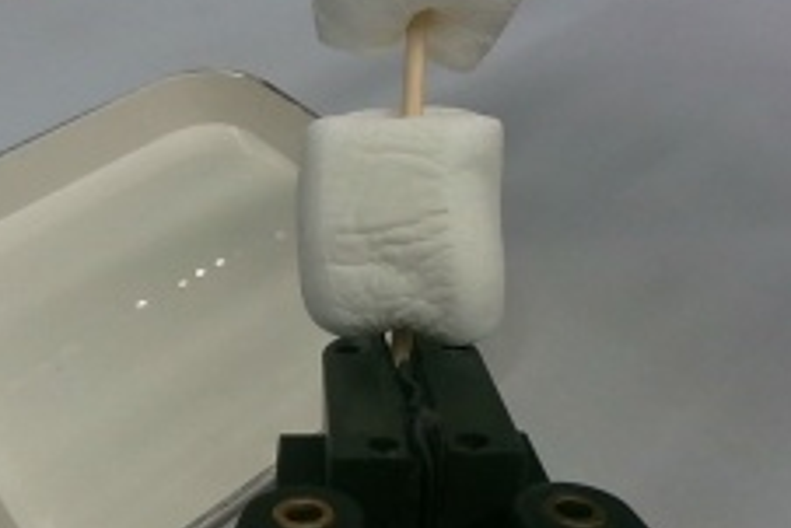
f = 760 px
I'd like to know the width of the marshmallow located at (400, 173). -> Best guess: 2.6 cm.
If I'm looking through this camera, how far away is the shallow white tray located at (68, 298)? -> The depth is 23.0 cm.
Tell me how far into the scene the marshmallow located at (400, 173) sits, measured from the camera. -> Depth: 10.1 cm.
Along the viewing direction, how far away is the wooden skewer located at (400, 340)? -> I'd say 10.6 cm.
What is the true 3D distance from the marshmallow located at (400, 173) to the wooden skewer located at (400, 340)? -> Estimated: 2.3 cm.
